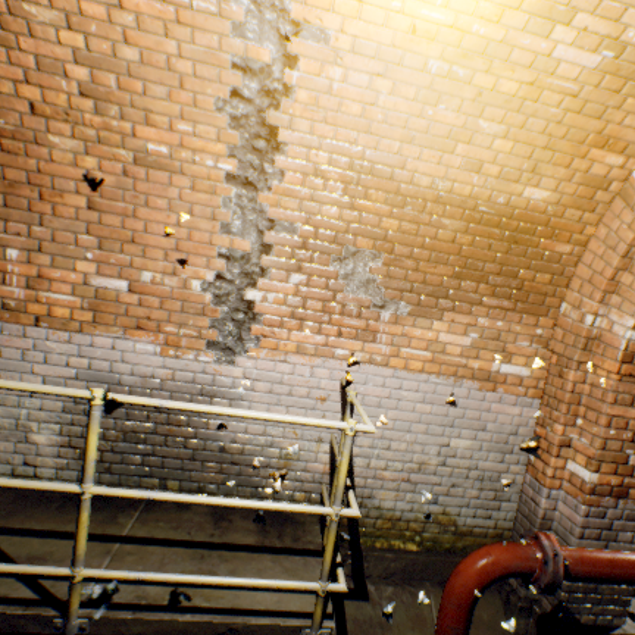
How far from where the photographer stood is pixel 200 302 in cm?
381

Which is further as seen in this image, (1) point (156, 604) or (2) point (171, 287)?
(2) point (171, 287)

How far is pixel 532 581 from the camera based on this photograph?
9.00ft

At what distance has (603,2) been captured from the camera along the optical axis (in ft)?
8.26

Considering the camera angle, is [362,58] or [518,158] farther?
[518,158]

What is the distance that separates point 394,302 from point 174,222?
180 cm

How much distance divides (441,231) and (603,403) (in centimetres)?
186

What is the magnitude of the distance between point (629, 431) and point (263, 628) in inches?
119

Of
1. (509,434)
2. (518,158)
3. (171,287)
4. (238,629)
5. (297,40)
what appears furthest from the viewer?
(509,434)

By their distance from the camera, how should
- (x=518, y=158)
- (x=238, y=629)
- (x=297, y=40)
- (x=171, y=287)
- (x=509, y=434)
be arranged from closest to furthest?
1. (x=238, y=629)
2. (x=297, y=40)
3. (x=518, y=158)
4. (x=171, y=287)
5. (x=509, y=434)

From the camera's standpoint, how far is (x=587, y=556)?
9.18ft

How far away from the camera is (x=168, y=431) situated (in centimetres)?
391

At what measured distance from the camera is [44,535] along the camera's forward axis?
325 cm

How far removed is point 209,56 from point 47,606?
3302mm

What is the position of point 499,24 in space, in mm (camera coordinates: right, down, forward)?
(1049, -1663, 2717)

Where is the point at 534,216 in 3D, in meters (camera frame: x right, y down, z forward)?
(1.72, -0.79, 3.62)

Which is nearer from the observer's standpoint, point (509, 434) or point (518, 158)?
point (518, 158)

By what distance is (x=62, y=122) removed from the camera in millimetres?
3407

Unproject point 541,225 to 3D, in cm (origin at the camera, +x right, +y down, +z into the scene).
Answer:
(180, -73, 366)

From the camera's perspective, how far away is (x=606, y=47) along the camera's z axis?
2.73 m

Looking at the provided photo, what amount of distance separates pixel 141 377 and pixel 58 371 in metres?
0.61

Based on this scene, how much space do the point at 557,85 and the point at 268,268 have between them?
2343mm

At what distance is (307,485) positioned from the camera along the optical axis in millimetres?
4021
